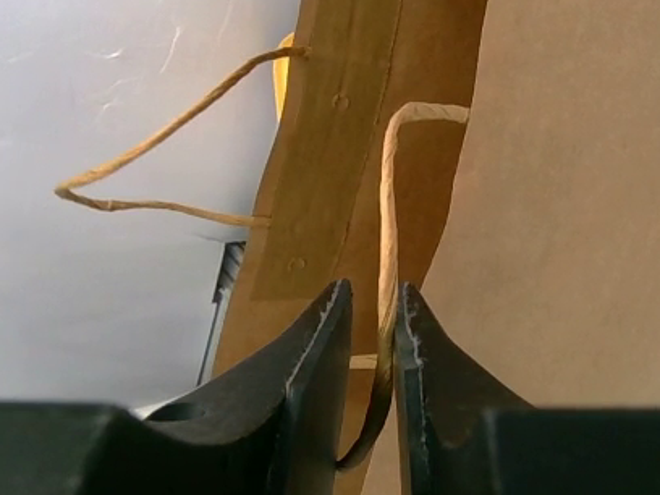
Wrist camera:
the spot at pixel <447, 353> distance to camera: 10.0 cm.
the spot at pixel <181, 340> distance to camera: 98.3 cm.
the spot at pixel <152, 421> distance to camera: 7.3 cm.
